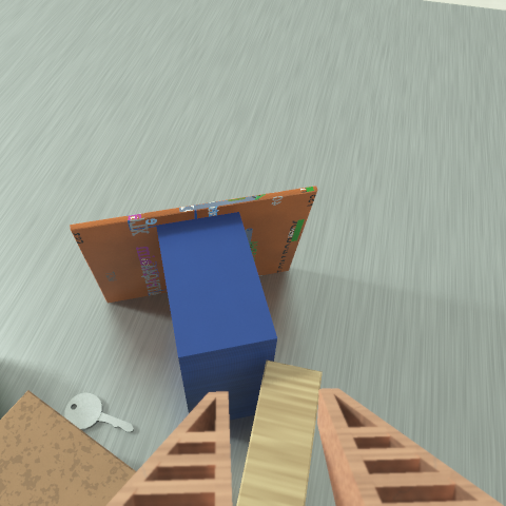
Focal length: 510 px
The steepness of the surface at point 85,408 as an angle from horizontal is 0°.
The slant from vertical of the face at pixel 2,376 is 90°.
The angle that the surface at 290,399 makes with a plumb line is 90°.
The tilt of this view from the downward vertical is 37°.
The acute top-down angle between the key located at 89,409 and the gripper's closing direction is 13°.
